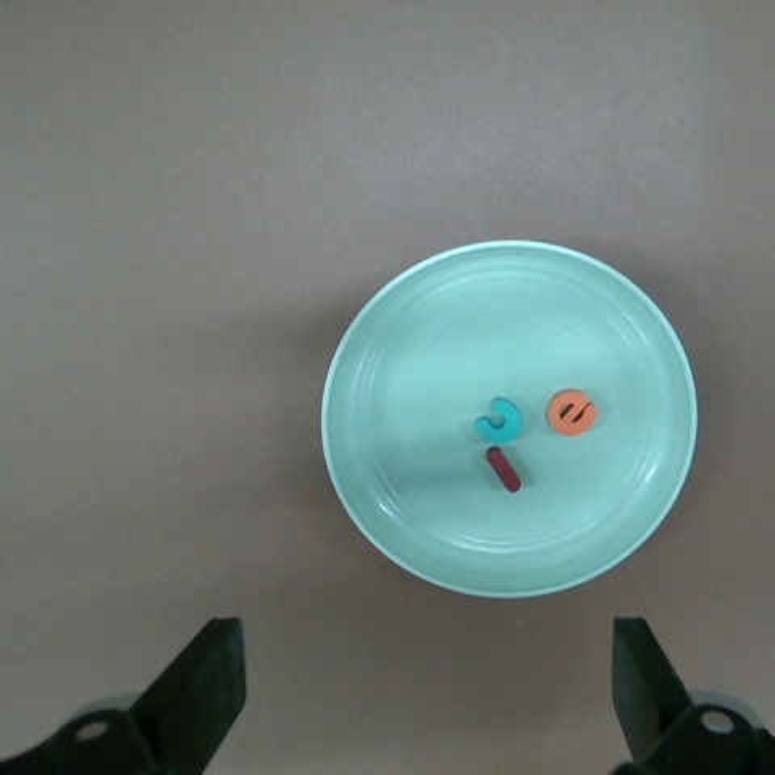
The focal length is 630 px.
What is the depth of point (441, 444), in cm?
35.0
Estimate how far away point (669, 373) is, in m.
0.327
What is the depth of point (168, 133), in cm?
31.4
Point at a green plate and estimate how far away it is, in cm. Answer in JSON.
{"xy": [415, 372], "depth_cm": 34.0}
